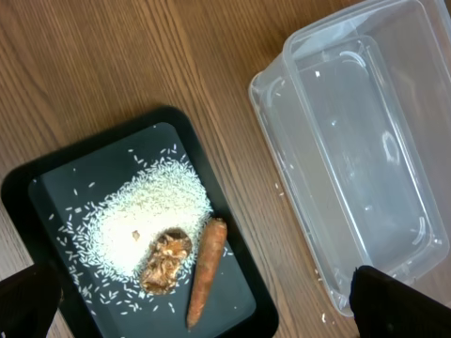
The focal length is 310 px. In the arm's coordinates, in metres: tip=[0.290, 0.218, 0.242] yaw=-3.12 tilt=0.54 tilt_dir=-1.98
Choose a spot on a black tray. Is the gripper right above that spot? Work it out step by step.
Black tray: pixel (41, 183)
Where the gripper would land: (151, 207)
Error right in the image ≈ -0.110 m
Error up in the image ≈ 0.026 m
Image right, in the arm's axes = (cos(yaw), sin(yaw)) = (cos(-3.12), sin(-3.12)) = (-1.000, -0.022)
Image up, in the arm's axes = (-sin(yaw), cos(yaw)) = (0.022, -1.000)
Move = error right · image right + error up · image up = -0.110 · (-1.000, -0.022) + 0.026 · (0.022, -1.000) = (0.111, -0.024) m
Goal = tip + move = (0.290, 0.218) + (0.111, -0.024) = (0.401, 0.194) m
Distance to move = √(0.111² + (-0.024)²) = 0.114 m
Lined up (within 0.02 m)? 0.114 ≥ 0.02, so no
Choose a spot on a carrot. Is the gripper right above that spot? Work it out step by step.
Carrot: pixel (215, 229)
Where the gripper would land: (151, 207)
Error right in the image ≈ 0.067 m
Error up in the image ≈ -0.021 m
Image right, in the arm's axes = (cos(yaw), sin(yaw)) = (cos(-3.12), sin(-3.12)) = (-1.000, -0.022)
Image up, in the arm's axes = (-sin(yaw), cos(yaw)) = (0.022, -1.000)
Move = error right · image right + error up · image up = 0.067 · (-1.000, -0.022) + (-0.021) · (0.022, -1.000) = (-0.067, 0.020) m
Goal = tip + move = (0.290, 0.218) + (-0.067, 0.020) = (0.223, 0.238) m
Distance to move = √((-0.067)² + 0.020²) = 0.070 m
Lined up (within 0.02 m)? 0.070 ≥ 0.02, so no
